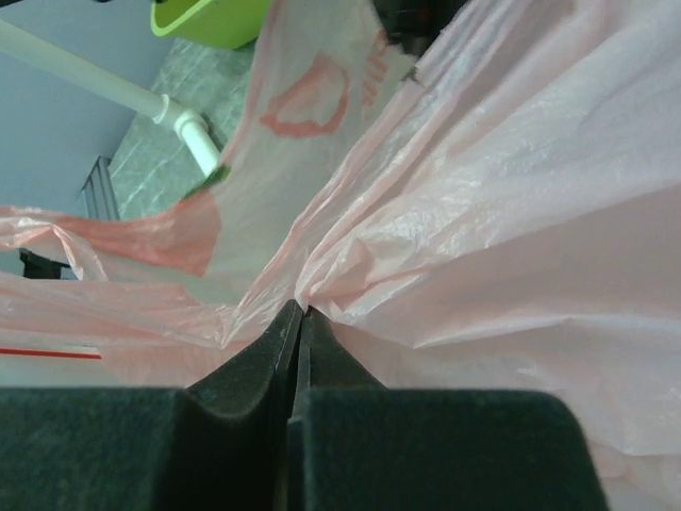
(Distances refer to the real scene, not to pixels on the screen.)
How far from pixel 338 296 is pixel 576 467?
12.3cm

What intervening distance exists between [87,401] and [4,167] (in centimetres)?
82.1

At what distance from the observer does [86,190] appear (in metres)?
0.741

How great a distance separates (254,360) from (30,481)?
0.065 m

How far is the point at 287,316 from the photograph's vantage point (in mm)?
126

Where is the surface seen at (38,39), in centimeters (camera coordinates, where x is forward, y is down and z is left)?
(39.1, -19.0, 26.6)

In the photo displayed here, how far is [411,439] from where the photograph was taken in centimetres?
3.1

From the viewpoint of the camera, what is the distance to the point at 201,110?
20.89 inches

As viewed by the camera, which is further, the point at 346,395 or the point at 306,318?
the point at 306,318

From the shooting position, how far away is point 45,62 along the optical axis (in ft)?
1.313

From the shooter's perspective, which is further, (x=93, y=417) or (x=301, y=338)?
(x=301, y=338)

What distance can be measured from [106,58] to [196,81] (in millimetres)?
181

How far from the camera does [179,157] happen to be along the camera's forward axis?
1.784 ft

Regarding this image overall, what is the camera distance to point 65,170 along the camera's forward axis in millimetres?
719

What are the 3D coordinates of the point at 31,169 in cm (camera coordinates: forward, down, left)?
(69.5, -13.4, 48.3)

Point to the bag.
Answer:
[552, 213]

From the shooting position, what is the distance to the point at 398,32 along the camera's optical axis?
0.206 metres

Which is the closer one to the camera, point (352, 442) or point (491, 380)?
point (352, 442)
